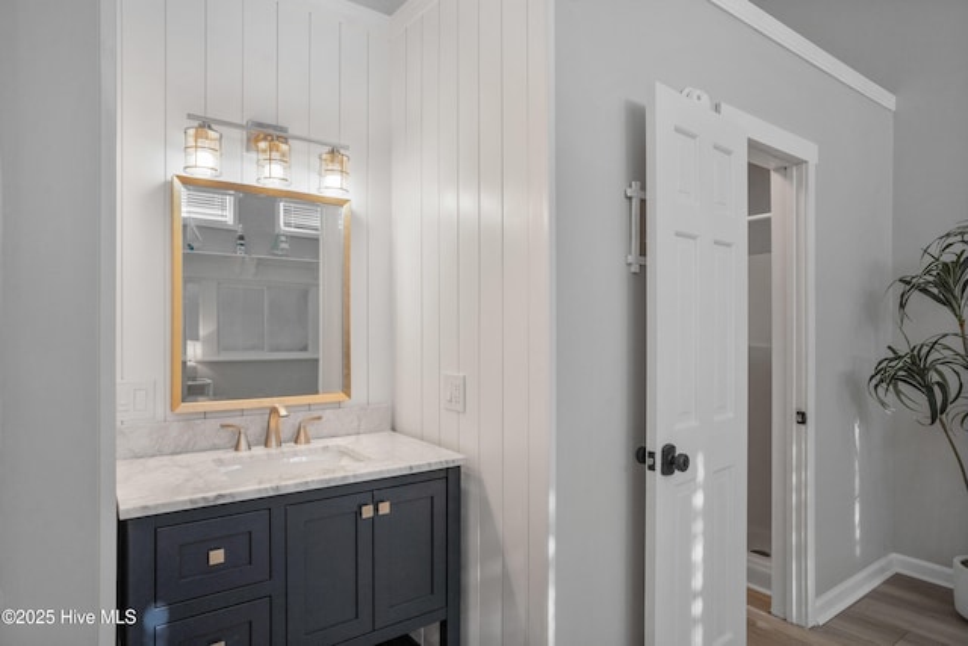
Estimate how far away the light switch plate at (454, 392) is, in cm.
203.7
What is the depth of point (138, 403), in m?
1.93
